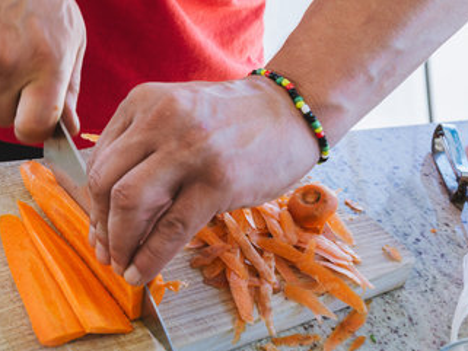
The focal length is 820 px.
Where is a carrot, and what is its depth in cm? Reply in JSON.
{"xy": [78, 232], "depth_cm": 59.6}
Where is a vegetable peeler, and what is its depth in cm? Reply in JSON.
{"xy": [457, 172], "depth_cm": 74.0}
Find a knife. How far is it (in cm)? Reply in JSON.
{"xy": [79, 192], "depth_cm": 58.6}
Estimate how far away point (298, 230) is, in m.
0.625
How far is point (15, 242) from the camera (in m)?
0.589
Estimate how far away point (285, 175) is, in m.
0.499
